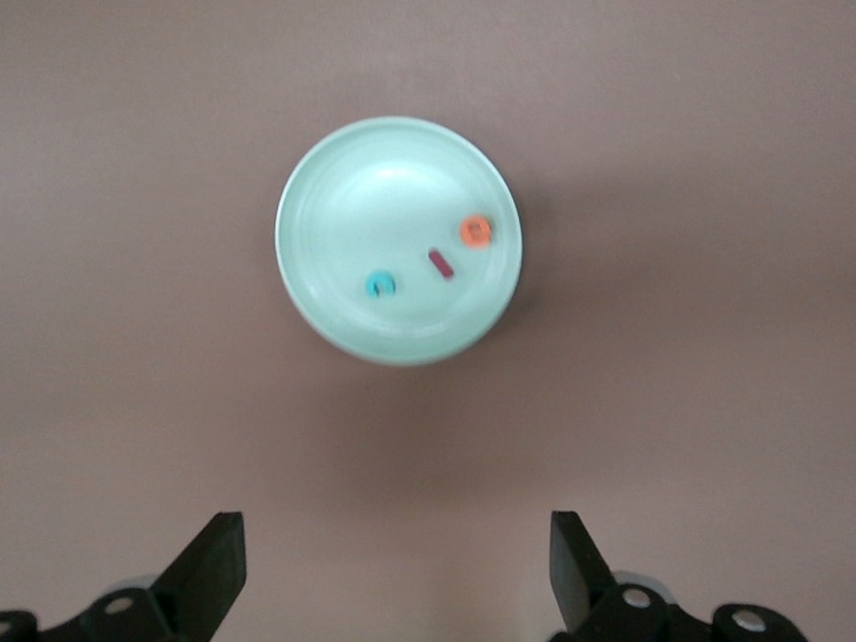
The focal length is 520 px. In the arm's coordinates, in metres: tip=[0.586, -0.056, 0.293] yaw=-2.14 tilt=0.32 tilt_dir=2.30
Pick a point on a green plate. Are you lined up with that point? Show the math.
Green plate: pixel (379, 199)
Spot straight below the gripper: (448, 266)
Gap right in the picture ≈ -0.055 m
Gap up in the picture ≈ 0.055 m
Picture right, in the arm's axes = (cos(yaw), sin(yaw)) = (cos(-2.14), sin(-2.14)) = (-0.539, -0.842)
Picture up, in the arm's axes = (-sin(yaw), cos(yaw)) = (0.842, -0.539)
Move = gap right × picture right + gap up × picture up = -0.055 × (-0.539, -0.842) + 0.055 × (0.842, -0.539) = (0.076, 0.017) m
New position = tip + move = (0.586, -0.056) + (0.076, 0.017) = (0.662, -0.039) m
Distance to move = √(0.076² + 0.017²) = 0.078 m
Lined up (within 0.02 m)? 0.078 ≥ 0.02, so no
